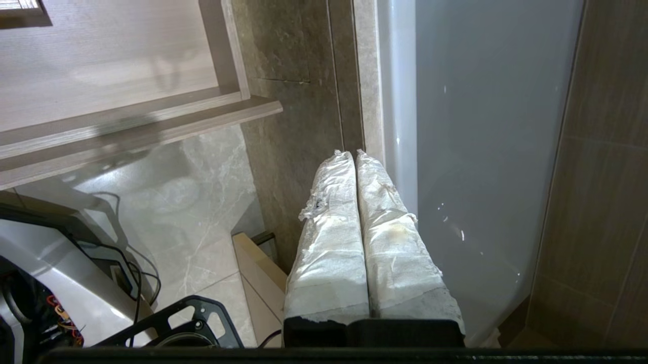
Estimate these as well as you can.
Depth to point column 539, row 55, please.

around 81.9 cm

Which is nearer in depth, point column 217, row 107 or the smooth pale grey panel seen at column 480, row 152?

point column 217, row 107

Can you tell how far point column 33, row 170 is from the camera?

around 40.8 cm

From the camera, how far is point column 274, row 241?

around 115.4 cm

